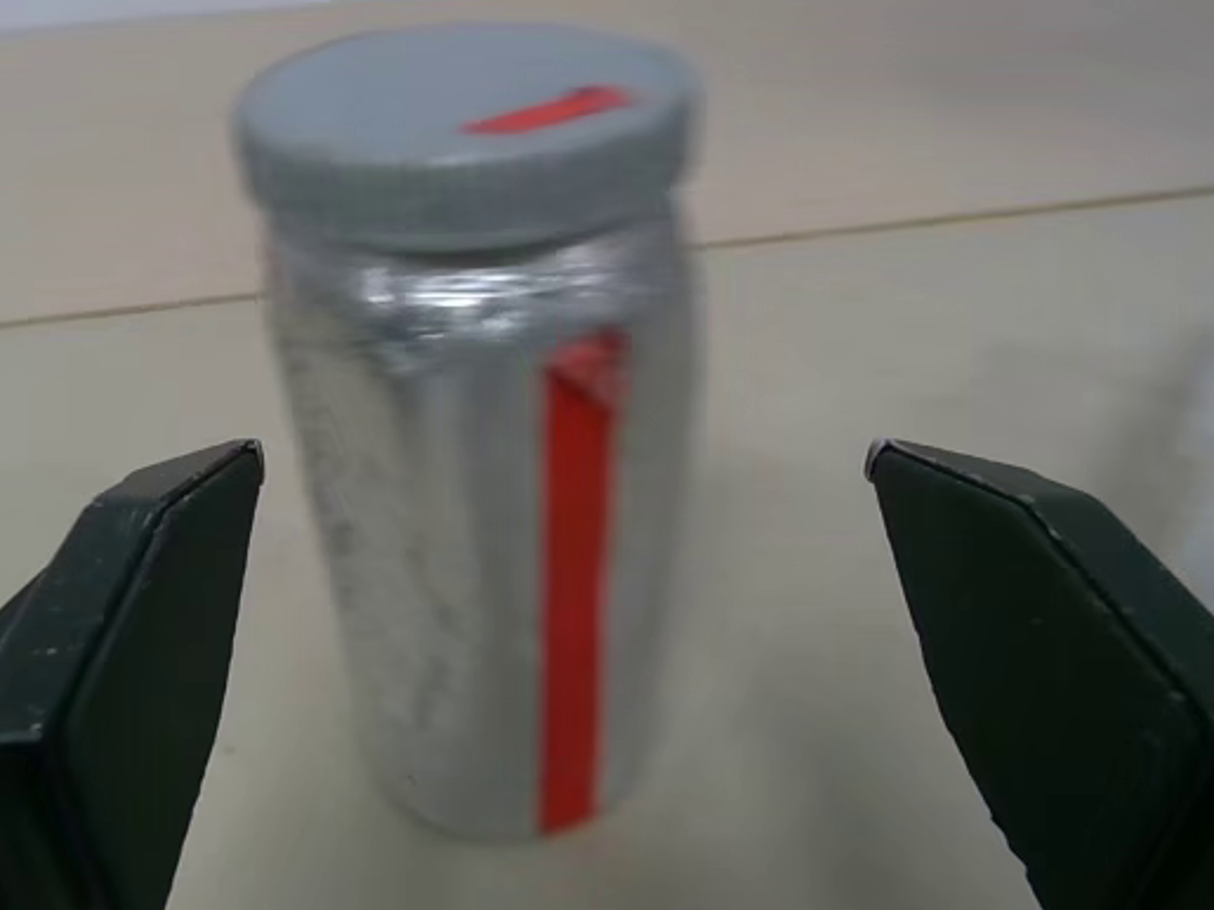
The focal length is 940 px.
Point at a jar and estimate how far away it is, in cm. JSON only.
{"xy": [477, 442], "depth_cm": 10.2}
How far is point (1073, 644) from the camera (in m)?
0.069
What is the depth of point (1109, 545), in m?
0.071
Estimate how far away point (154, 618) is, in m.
0.070
